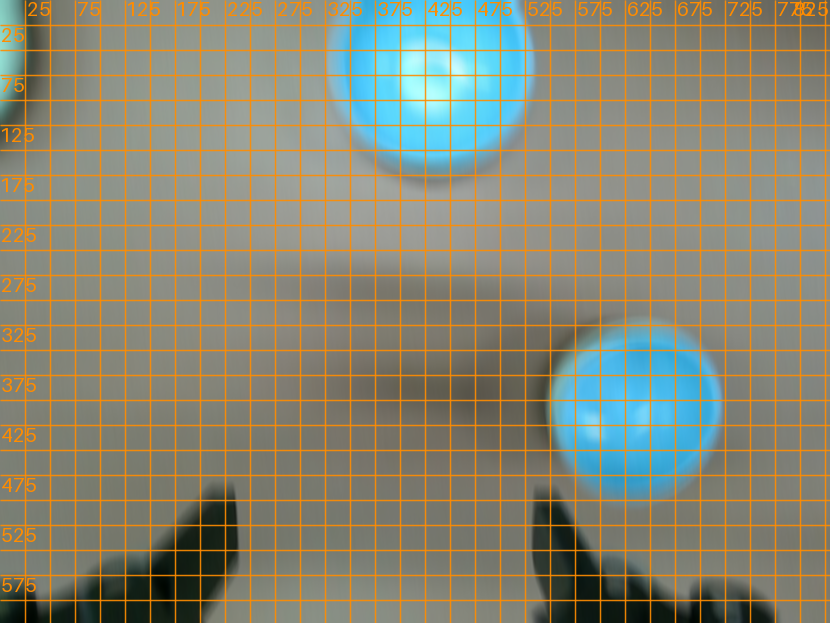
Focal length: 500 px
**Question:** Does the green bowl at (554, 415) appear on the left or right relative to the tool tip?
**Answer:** To grasp the green bowl at (554, 415), the jaws have to slide right.

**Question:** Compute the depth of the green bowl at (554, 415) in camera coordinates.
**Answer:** Seen from the camera, the green bowl at (554, 415) lies at a depth of 42.4 cm.

